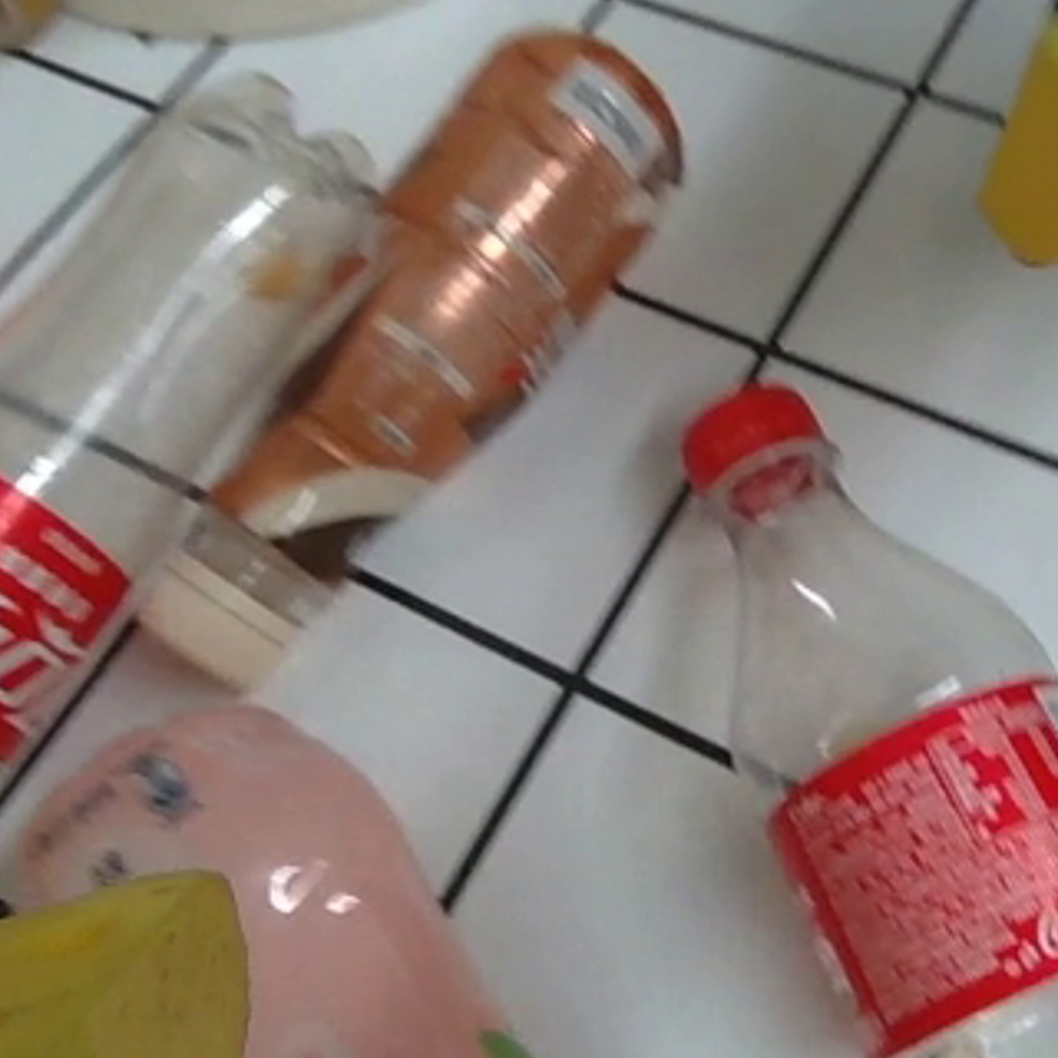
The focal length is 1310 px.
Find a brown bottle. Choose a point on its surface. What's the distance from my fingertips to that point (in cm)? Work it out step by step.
Where the fingertips would meet: pixel (664, 940), depth ≈ 9.4 cm
Brown bottle: pixel (524, 206), depth ≈ 28.7 cm
Ahead = object depth − fingertip depth = 28.7 − 9.4 = 19.3 cm
Right of the fingertips ≈ -2.8 cm
Down from the fingertips ≈ -9.0 cm
Total distance = √(ahead² + right² + down²) = √(19.3² + (-2.8)² + (-9.0)²) = 21.5 cm
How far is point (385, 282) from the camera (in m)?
0.281
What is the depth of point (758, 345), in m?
0.333
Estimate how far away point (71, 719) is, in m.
0.294
